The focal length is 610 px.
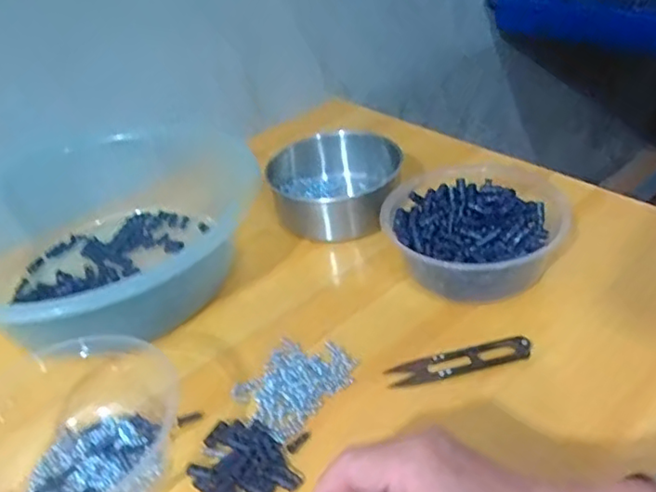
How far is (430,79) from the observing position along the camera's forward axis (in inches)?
36.40

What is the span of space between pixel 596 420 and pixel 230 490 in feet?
0.740

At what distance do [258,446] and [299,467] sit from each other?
0.101 feet

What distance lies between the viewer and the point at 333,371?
0.427m

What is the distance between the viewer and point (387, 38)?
0.833 m

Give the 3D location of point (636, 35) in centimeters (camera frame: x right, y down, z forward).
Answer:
(39.6, -27.0, 77.8)

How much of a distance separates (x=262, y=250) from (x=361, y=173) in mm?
132

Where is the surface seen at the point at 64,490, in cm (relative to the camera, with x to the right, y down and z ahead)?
(-16.2, 15.1, 37.3)

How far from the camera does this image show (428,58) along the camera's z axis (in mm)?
903

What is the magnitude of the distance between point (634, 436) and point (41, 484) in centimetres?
36.3

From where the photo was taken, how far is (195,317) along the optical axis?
1.625ft

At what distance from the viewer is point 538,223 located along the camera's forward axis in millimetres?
477

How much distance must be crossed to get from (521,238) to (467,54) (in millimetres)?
560

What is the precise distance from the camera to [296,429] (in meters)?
0.394

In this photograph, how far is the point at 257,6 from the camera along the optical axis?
66.8cm

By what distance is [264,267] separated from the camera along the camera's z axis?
532 millimetres

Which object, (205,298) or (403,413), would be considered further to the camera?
(205,298)

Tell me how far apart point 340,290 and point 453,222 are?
4.20 inches

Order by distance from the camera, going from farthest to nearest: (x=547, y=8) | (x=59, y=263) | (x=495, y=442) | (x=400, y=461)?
(x=547, y=8)
(x=59, y=263)
(x=495, y=442)
(x=400, y=461)

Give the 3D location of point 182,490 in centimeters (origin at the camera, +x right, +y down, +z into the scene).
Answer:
(-8.8, 14.8, 36.8)

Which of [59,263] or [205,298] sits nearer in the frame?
[205,298]

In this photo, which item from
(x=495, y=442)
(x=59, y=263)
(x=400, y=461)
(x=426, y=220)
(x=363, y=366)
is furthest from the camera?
(x=59, y=263)

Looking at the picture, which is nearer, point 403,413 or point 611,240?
point 403,413
